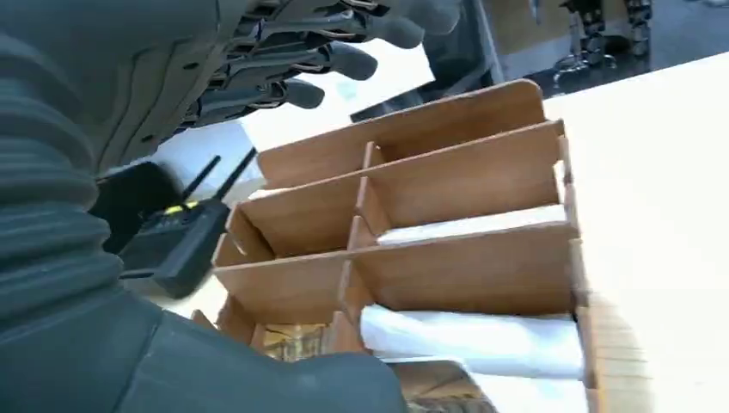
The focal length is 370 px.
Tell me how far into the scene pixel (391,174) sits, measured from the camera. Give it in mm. approx. 200 millimeters
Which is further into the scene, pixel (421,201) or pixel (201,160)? pixel (201,160)
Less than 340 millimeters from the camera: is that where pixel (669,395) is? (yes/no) yes
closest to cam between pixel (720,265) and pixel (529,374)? pixel (529,374)
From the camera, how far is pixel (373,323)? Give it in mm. approx. 174 millimeters
